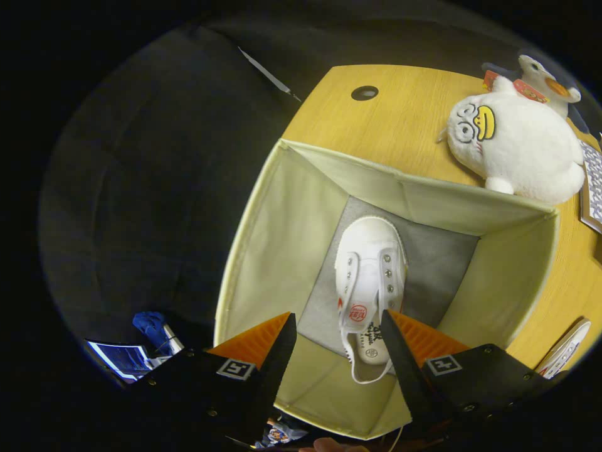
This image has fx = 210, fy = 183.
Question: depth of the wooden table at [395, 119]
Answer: 0.285 meters

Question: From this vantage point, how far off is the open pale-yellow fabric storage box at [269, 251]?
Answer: 0.198 meters

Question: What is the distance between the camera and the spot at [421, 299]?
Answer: 0.227 meters

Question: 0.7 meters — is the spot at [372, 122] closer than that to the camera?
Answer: yes

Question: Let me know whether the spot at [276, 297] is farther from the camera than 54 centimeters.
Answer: no

